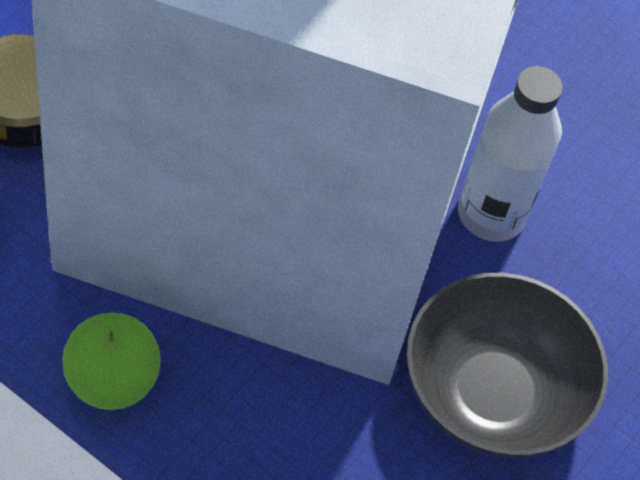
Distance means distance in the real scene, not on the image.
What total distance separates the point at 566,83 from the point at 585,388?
282mm

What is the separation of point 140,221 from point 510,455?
0.934ft

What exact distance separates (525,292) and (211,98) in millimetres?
323

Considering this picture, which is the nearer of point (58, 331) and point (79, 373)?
point (79, 373)

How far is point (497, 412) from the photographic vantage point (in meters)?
1.085

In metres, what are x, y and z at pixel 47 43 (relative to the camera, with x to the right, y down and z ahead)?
(-0.154, -0.111, 0.890)

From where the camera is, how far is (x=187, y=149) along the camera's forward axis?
93.3 centimetres

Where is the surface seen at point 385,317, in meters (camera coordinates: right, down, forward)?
(0.042, 0.050, 1.019)

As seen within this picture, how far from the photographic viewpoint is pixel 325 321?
1.048 meters

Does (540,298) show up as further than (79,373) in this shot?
Yes

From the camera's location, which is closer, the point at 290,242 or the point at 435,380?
the point at 290,242

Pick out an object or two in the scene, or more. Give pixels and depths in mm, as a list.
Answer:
- bowl (506, 365): 1105 mm

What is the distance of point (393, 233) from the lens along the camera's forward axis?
93.7cm

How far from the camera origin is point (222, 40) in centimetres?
83.8

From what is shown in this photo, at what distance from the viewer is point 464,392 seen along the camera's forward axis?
109.0 centimetres

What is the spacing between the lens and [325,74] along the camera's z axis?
834mm

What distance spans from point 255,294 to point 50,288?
156 mm

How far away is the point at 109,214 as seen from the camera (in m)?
1.023
